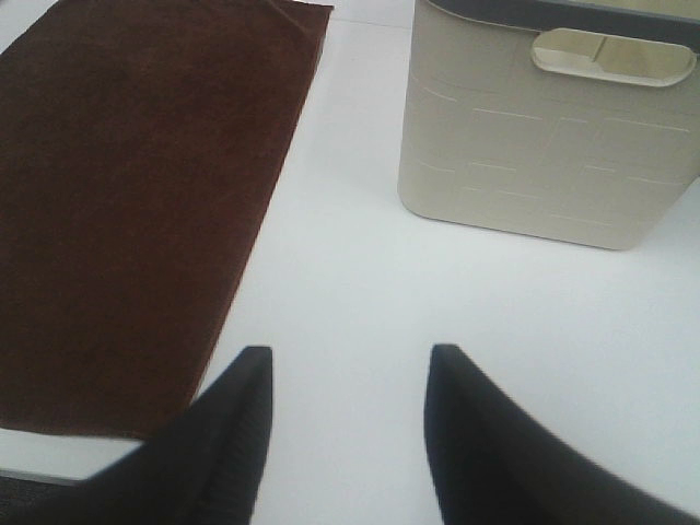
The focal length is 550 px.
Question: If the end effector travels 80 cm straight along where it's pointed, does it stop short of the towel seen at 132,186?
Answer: no

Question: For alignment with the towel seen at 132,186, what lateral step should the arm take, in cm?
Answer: My estimate is 18.1 cm left.

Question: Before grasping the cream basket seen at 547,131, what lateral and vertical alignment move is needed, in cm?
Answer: Correction is 13.7 cm right and 1.1 cm up.

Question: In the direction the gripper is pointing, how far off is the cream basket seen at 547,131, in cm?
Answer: 26.5 cm.

